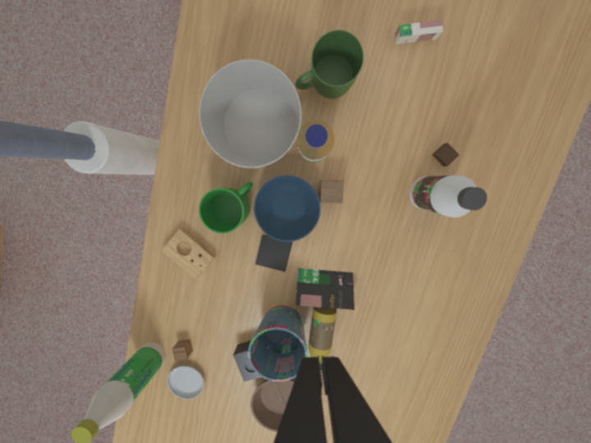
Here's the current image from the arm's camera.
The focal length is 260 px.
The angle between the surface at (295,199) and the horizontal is 0 degrees.
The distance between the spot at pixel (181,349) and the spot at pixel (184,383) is 10.1 cm.
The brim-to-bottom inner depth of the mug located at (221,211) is 5.7 cm.
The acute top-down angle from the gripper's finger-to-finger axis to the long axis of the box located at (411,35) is 4 degrees.
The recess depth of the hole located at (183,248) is 1.2 cm.
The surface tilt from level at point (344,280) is 41 degrees.
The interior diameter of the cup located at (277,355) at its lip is 9.2 cm.
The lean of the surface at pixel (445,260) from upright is 90 degrees.
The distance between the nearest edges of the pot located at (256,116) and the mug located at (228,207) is 2.7 cm.
